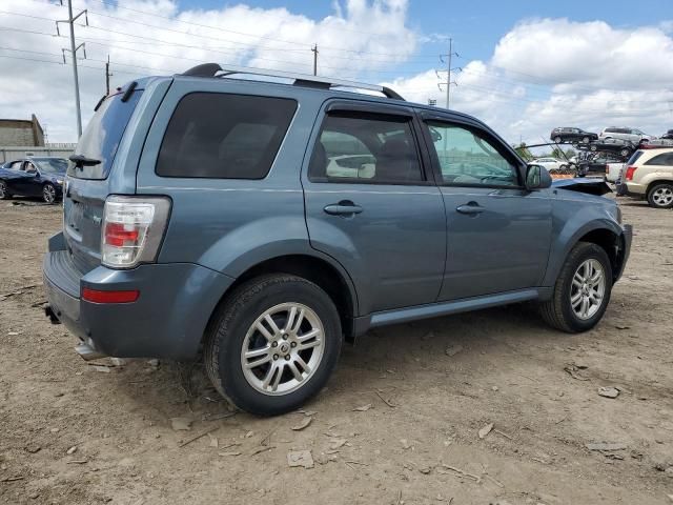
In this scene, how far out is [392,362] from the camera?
4.04 metres

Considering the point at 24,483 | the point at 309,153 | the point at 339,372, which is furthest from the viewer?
the point at 339,372

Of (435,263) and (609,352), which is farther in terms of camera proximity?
(609,352)

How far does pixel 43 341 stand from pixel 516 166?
3851 mm

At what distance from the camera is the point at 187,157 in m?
2.86

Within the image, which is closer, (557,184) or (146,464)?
(146,464)

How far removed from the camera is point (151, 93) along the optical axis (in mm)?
2877

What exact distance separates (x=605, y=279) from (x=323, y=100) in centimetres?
302

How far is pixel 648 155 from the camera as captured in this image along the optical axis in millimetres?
16109

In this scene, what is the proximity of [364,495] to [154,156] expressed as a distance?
187 centimetres

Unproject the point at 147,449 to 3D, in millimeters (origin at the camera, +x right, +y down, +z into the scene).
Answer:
(-954, 996, 2863)

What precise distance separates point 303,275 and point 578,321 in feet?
8.59

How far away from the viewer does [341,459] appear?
2777 mm

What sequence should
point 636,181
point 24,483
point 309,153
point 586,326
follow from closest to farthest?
point 24,483 → point 309,153 → point 586,326 → point 636,181

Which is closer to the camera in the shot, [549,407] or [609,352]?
[549,407]

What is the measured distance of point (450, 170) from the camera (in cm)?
387

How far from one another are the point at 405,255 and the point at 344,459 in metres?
1.29

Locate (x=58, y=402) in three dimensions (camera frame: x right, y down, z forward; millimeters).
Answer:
(-1647, 887, 3355)

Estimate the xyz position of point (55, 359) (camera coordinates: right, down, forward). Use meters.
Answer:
(-1.99, 0.75, 4.00)

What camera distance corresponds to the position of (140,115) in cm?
283

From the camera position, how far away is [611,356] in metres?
4.26

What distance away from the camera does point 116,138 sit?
2.97 metres

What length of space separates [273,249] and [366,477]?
1.21 metres
